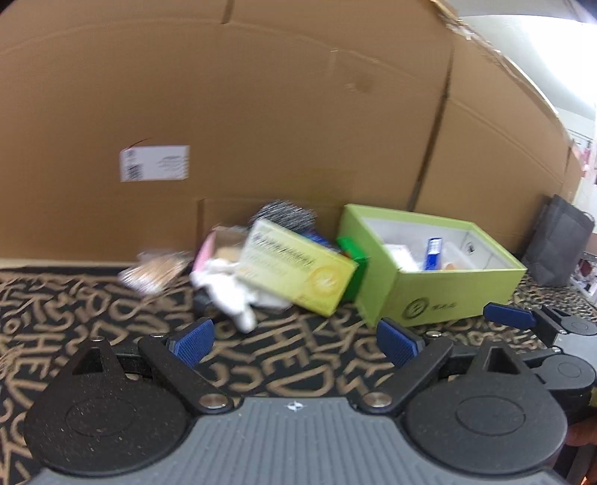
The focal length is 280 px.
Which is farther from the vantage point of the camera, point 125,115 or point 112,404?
point 125,115

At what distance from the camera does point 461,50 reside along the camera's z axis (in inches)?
11.85

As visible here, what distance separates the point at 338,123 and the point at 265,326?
10.24 inches

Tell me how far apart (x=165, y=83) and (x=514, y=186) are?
69.5cm

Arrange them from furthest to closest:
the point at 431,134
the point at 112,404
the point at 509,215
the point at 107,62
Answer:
the point at 509,215, the point at 431,134, the point at 107,62, the point at 112,404

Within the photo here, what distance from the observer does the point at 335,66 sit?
0.916ft

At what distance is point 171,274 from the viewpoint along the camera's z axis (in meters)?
0.322

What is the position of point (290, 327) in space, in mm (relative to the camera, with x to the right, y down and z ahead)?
(-11, 70, 299)

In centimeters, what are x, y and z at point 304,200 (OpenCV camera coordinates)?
(0.5, -8.3, 36.3)

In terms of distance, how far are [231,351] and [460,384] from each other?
0.749ft

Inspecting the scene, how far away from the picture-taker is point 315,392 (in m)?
0.233

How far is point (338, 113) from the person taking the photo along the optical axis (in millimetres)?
312

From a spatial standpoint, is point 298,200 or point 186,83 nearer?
point 186,83

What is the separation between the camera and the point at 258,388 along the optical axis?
0.225 meters

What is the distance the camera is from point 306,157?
13.07 inches

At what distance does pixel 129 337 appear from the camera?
9.27 inches

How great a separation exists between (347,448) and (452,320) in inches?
14.67

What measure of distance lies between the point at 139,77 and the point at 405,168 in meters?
0.378

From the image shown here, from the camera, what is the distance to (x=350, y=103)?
308mm

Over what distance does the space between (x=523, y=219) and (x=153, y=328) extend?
830mm

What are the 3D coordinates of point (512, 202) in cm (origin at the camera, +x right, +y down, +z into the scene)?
(51.0, -14.6, 51.6)

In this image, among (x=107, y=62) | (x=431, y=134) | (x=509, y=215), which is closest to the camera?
(x=107, y=62)
